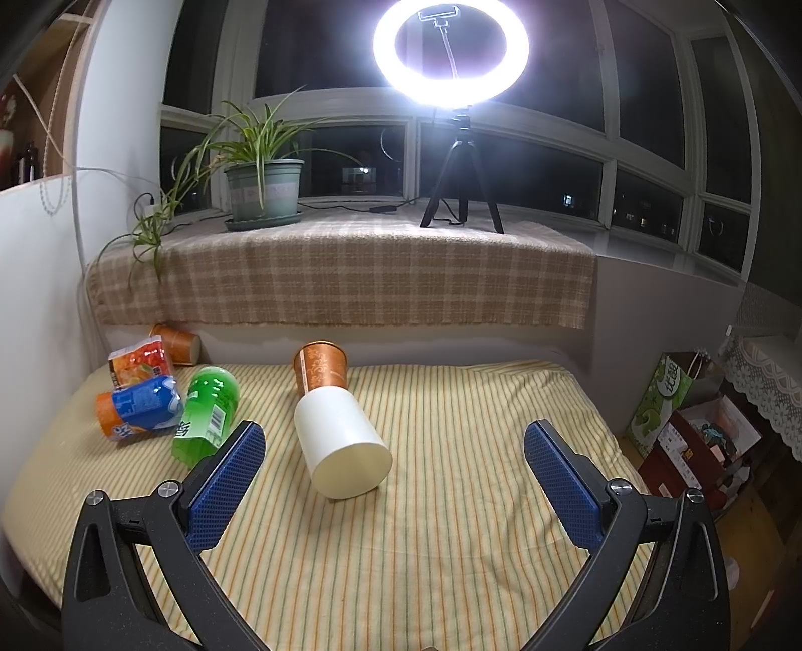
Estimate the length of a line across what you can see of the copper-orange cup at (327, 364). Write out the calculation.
True span ≈ 6.7 cm
Endpoints: (294, 370), (347, 362)
Span in the image = √((347 − 294)² + (370 − 362)²) = 54 px
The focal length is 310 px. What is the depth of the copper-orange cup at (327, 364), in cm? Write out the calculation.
Depth = focal length × true span ÷ span in the image = 310 × 6.7 ÷ 54 = 38.5 cm
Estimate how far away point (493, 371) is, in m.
0.44
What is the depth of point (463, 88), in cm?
37.1
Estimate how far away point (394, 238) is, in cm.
40.3
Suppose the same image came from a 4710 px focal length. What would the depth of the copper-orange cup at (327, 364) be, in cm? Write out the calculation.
Depth = focal length × true span ÷ span in the image = 4710 × 6.7 ÷ 54 = 584.4 cm
